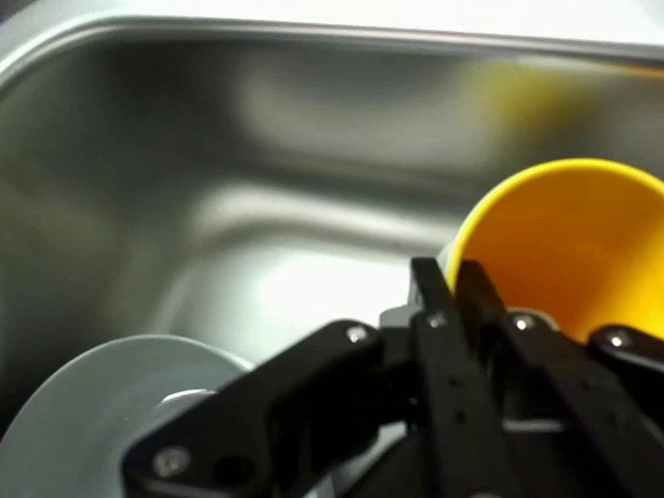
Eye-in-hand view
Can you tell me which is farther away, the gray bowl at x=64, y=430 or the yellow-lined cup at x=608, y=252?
The gray bowl.
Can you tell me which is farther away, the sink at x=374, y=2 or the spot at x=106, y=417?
The spot at x=106, y=417.
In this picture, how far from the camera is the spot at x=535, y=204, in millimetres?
I'd estimate 178 millimetres.
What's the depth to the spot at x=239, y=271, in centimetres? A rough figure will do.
I'd say 35 centimetres.
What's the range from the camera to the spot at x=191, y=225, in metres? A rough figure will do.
The spot at x=191, y=225 sits about 0.36 metres away.
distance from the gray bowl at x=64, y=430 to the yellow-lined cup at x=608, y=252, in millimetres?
Roughly 289 millimetres in a straight line.
